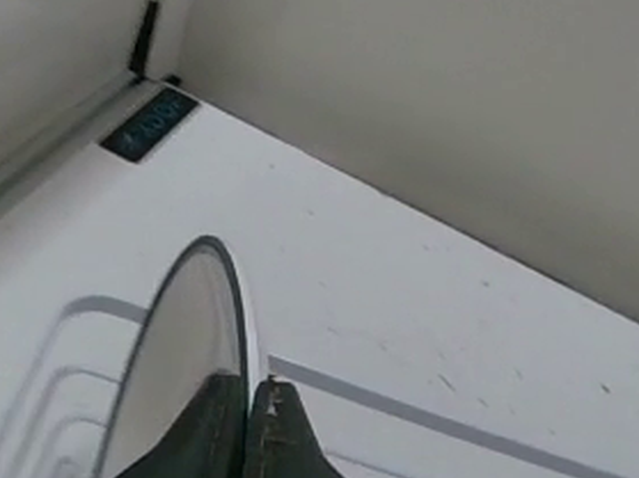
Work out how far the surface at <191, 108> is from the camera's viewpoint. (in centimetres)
about 70.1 centimeters
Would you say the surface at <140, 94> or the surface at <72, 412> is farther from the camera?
the surface at <140, 94>
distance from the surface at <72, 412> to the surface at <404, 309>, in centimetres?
about 24.5 centimeters
